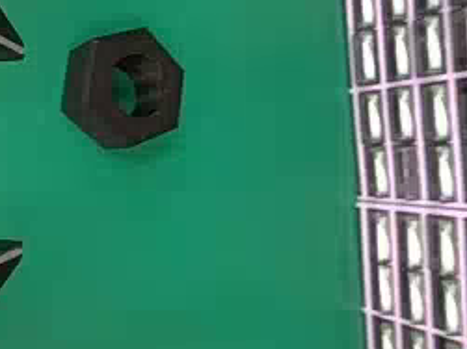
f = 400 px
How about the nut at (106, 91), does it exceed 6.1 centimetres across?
Yes.
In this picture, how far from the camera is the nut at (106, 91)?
Depth: 29.8 centimetres.
